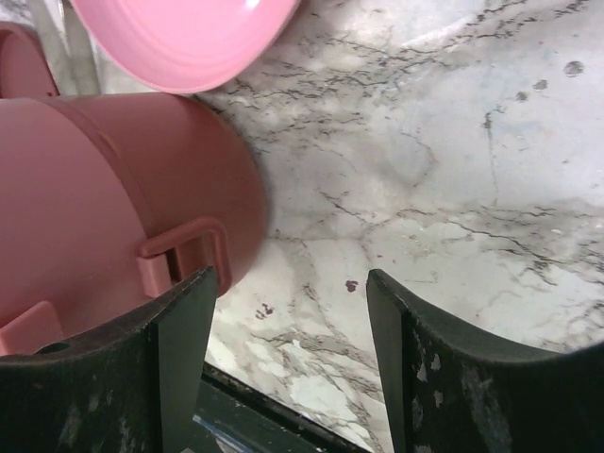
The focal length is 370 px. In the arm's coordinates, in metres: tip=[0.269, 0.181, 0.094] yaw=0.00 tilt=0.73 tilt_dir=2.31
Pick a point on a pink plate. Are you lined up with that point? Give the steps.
Pink plate: at (181, 46)
Going straight down, the gripper lands at: (368, 219)
Offset right in the image: about -0.123 m
Offset up in the image: about 0.099 m
Image right, in the arm's axes = (cos(yaw), sin(yaw)) = (cos(0.00), sin(0.00)) = (1.000, 0.000)
Image up, in the arm's axes = (-sin(yaw), cos(yaw)) = (0.000, 1.000)
Move = offset right * image right + offset up * image up = -0.123 * (1.000, 0.000) + 0.099 * (0.000, 1.000) = (-0.123, 0.099) m
Target = tip + move = (0.269, 0.181) + (-0.123, 0.099) = (0.146, 0.280) m
Length of the move = sqrt((-0.123)^2 + 0.099^2) = 0.158 m
Lined up (within 0.02 m)? 0.158 >= 0.02, so no
